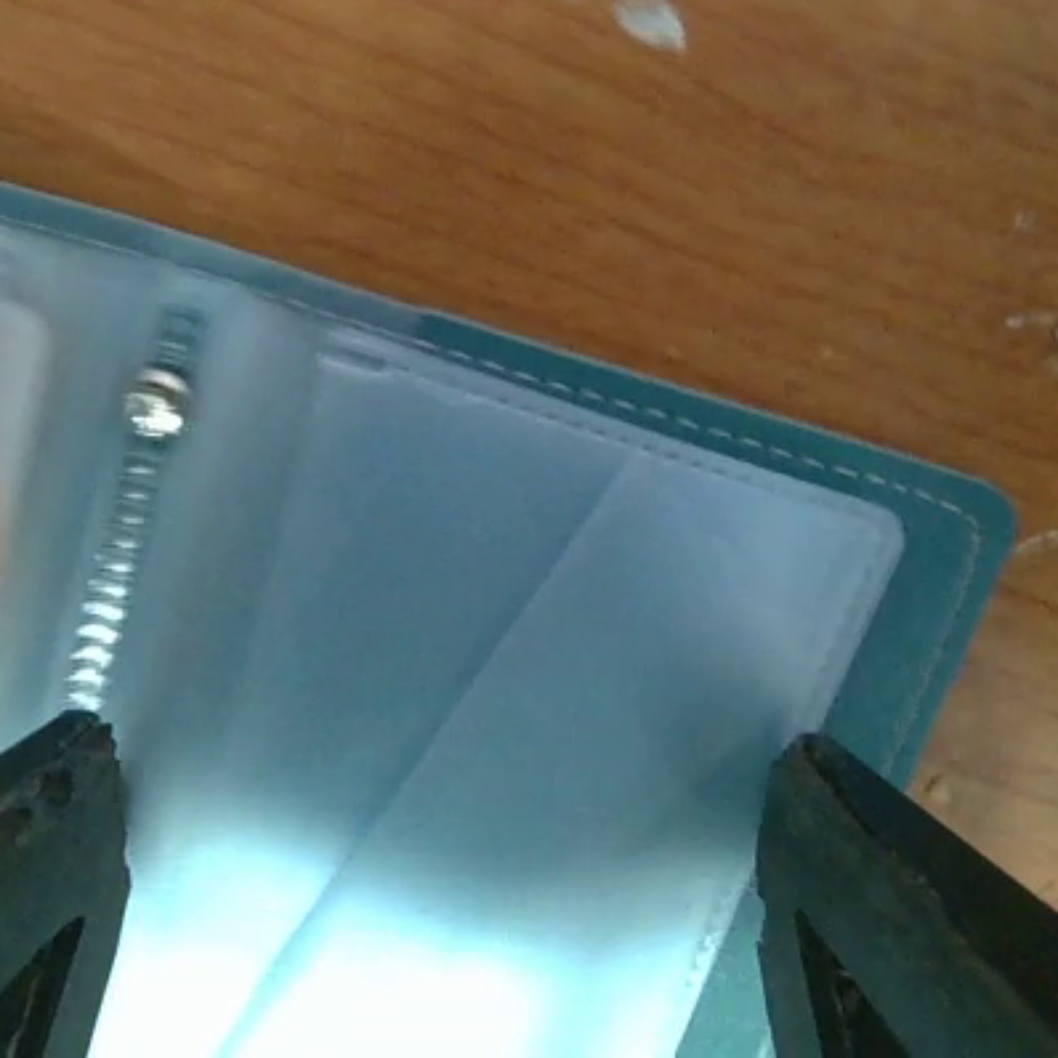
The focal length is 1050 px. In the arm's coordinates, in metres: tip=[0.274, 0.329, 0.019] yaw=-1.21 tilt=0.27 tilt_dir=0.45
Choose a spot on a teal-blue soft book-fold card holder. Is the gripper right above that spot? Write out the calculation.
Teal-blue soft book-fold card holder: pixel (450, 618)
Where the gripper would land: (457, 752)
Offset right in the image ≈ 0.000 m
Offset up in the image ≈ 0.013 m
Image right, in the arm's axes = (cos(yaw), sin(yaw)) = (cos(-1.21), sin(-1.21)) = (0.353, -0.936)
Image up, in the arm's axes = (-sin(yaw), cos(yaw)) = (0.936, 0.353)
Move = offset right × image right + offset up × image up = 0.000 × (0.353, -0.936) + 0.013 × (0.936, 0.353) = (0.012, 0.005) m
New position = tip + move = (0.274, 0.329) + (0.012, 0.005) = (0.286, 0.334) m
Length of the move = √(0.012² + 0.005²) = 0.013 m
Lined up (within 0.02 m)? 0.013 < 0.02, so yes
